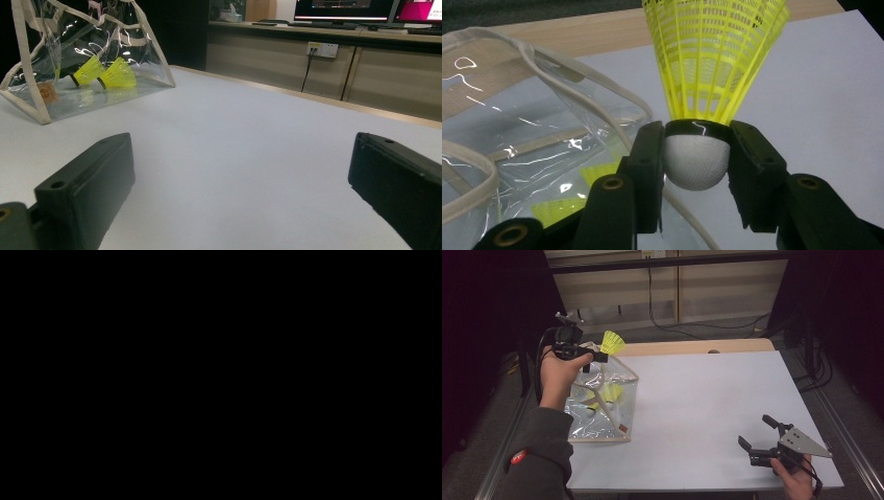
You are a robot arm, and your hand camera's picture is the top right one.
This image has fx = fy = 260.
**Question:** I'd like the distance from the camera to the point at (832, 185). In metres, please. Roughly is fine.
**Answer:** about 0.37 metres

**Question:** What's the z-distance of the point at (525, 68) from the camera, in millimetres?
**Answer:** about 264 millimetres

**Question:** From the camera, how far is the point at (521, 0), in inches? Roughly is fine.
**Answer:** about 49 inches

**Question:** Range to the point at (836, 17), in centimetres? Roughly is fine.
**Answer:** about 53 centimetres

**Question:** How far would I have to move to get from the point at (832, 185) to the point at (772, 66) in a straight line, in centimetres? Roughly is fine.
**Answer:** about 22 centimetres

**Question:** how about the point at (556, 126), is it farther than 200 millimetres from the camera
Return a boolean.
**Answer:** true

